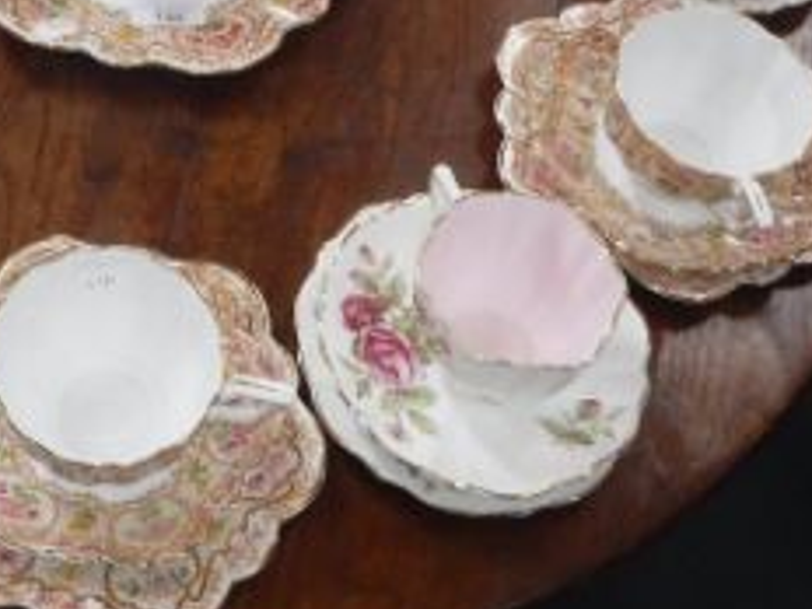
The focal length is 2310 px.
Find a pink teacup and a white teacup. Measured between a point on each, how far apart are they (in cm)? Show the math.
Pink teacup: pixel (516, 292), depth ≈ 92.0 cm
White teacup: pixel (113, 362), depth ≈ 91.1 cm
Gap across the image ≈ 16.3 cm
Depth gap = 92.0 - 91.1 = 0.9 cm
Total distance = √(gap across the image² + depth gap²) = √(16.3² + 0.9²) = 16.3 cm
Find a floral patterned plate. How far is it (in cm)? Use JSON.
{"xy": [85, 526], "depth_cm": 86.5}
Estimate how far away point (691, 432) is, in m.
0.90
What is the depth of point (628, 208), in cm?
95.4
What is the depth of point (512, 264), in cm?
92.0
